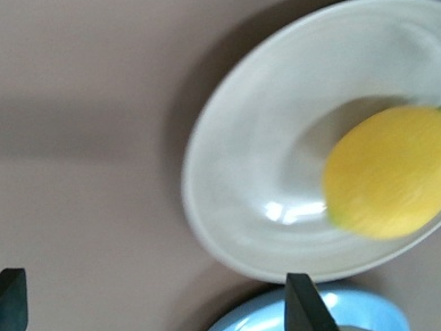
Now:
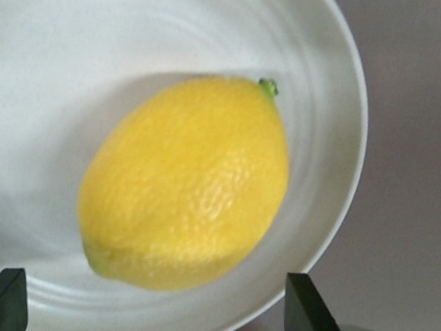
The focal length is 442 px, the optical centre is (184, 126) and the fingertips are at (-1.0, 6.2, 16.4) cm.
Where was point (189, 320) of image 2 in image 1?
[351, 254]
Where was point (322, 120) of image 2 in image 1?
out of view
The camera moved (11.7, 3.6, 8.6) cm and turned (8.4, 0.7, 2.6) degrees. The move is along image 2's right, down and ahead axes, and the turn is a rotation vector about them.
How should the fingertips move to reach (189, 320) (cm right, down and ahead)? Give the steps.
Match in image 1: (351, 254)
Lens distortion: small
With the camera's turn undone = (351, 254) rotated by (-8.4, -0.7, -2.6) degrees = (361, 319)
Shift in x = 361 - 189 = 172 px
Pixels from centre = 361 - 184 = 177 px
Depth = (focal length * move right - pixels from centre * move ahead) / shift = (442 * 11.7 - 177 * 8.6) / 172 = (5171.4 - 1522.2) / 172 = 3649.2 / 172 = 21.2 cm
Right of the camera = (x - centre x) * depth / focal length = (189 - 184) * 21.2 / 442 = 0.2 cm
Down from the camera = (y - centre y) * depth / focal length = (320 - 126) * 21.2 / 442 = 9.3 cm
From the fingertips = (right, down, depth) - fingertips = (0.2, 9.3, 21.2) - (-1.0, 6.2, 16.4) = (1.2, 3.1, 4.8) cm
Between the fingers? no
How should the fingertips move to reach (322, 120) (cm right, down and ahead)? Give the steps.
Match in image 1: out of view, so can't triangulate
Estimated depth: about 19.1 cm
Right of the camera = (x - centre x) * depth / focal length = (322 - 184) * 19.1 / 442 = 6.0 cm
Down from the camera = (y - centre y) * depth / focal length = (120 - 126) * 19.1 / 442 = -0.3 cm
From the fingertips = (right, down, depth) - fingertips = (6.0, -0.3, 19.1) - (-1.0, 6.2, 16.4) = (7.0, -6.5, 2.7) cm
Between the fingers? no
